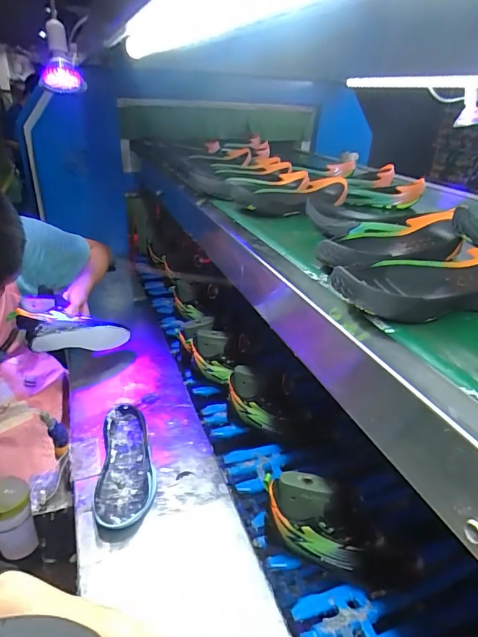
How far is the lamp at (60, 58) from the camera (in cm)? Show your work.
Edges: (48, 19), (76, 93)
Actual size across the line of sight: about 15.4 cm
Size in pixels = sqrt((76 - 48)^2 + (93 - 19)^2) = 79 px
Focal length: about 410 px
Distance from the camera = focal length * actual size / size in pixels = 410 * 15.4 / 79 = 79.9 cm
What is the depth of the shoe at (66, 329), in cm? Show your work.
Edges: (18, 328), (130, 334)
Actual size across the line of sight: about 25.0 cm
Size in pixels = sqrt((130 - 18)^2 + (334 - 328)^2) = 112 px
Distance from the camera = focal length * actual size / size in pixels = 410 * 25.0 / 112 = 91.5 cm
